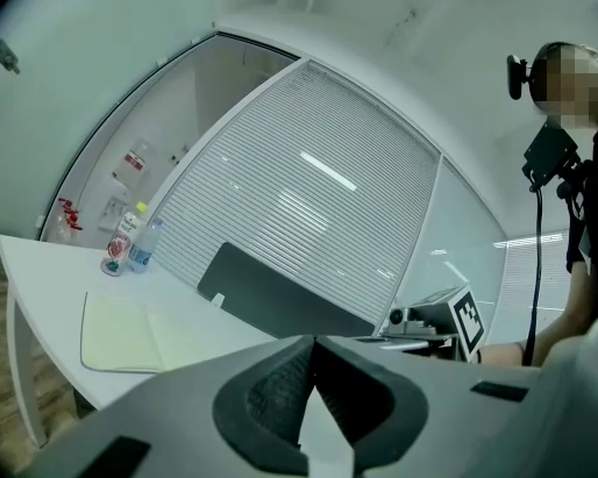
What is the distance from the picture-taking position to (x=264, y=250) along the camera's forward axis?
0.77 m

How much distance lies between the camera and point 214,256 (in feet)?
2.39

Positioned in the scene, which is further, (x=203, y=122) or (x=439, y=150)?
(x=203, y=122)

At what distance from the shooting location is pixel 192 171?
2.514ft

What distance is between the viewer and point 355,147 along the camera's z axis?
3.047 feet

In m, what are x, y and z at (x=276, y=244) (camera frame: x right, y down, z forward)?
(-0.101, 0.025, 0.779)

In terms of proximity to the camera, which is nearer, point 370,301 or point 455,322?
point 455,322

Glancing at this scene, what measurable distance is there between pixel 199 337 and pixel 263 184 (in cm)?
66.9

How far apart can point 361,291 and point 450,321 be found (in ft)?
2.42

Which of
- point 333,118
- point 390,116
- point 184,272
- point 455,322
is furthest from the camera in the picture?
point 390,116

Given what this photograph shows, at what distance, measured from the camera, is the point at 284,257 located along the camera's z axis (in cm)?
77.6

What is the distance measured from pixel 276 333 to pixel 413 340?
646 millimetres

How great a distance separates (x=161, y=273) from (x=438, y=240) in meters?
1.49

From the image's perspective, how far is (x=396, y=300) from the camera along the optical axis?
0.81 metres

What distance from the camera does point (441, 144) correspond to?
108.8 cm

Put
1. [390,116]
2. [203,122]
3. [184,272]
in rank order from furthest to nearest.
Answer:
[203,122]
[390,116]
[184,272]

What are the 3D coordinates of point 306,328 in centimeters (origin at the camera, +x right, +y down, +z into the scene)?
(2.8, 37.8, 68.8)

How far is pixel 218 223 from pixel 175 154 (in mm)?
1948

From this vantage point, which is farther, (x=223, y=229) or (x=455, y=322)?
(x=223, y=229)

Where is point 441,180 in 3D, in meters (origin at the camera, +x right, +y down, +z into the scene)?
(1.042, -0.447, 1.035)

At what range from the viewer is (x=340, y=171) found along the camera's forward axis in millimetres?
884

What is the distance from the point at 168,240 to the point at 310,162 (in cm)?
77.2

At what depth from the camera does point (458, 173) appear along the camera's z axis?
1077mm
